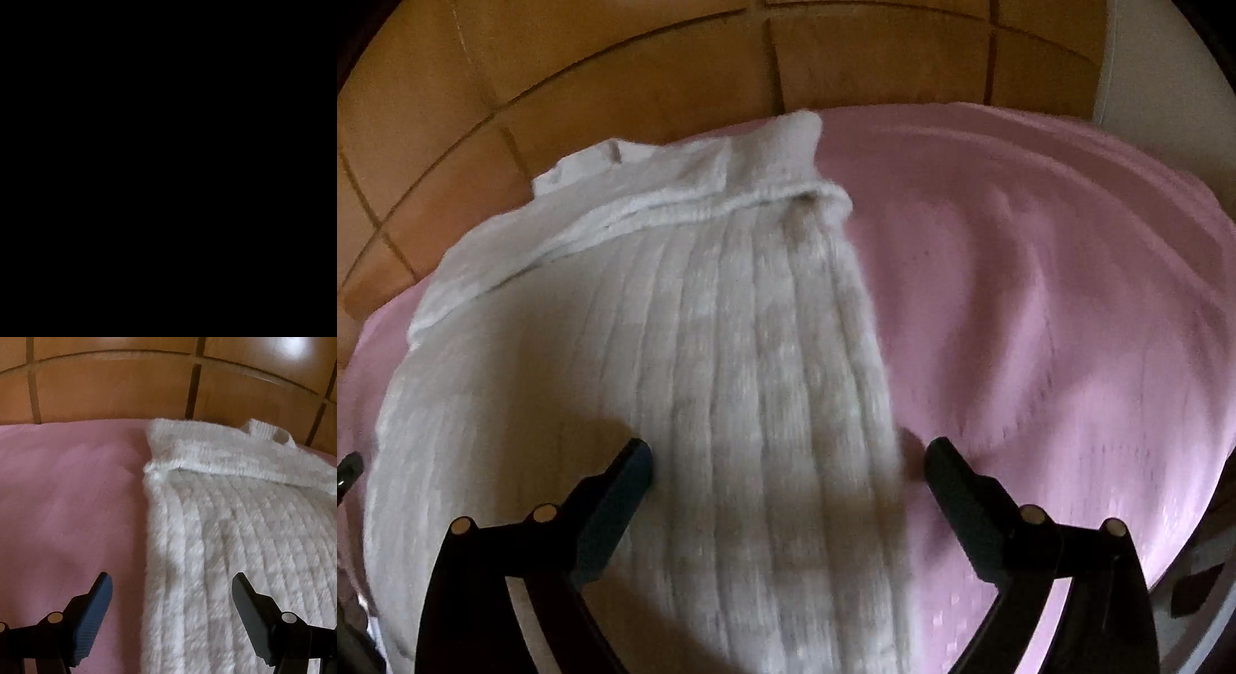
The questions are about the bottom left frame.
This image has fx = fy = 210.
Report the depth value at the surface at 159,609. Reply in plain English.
Seen from the camera, the surface at 159,609 lies at a depth of 129 millimeters.
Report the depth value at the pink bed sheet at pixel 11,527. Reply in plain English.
Seen from the camera, the pink bed sheet at pixel 11,527 lies at a depth of 180 millimeters.
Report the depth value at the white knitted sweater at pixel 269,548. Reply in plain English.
Seen from the camera, the white knitted sweater at pixel 269,548 lies at a depth of 170 millimeters.
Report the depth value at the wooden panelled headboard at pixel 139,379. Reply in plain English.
Seen from the camera, the wooden panelled headboard at pixel 139,379 lies at a depth of 422 millimeters.
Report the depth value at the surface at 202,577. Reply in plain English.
Seen from the camera, the surface at 202,577 lies at a depth of 147 millimeters.
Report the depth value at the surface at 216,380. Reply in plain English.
Seen from the camera, the surface at 216,380 lies at a depth of 427 millimeters.
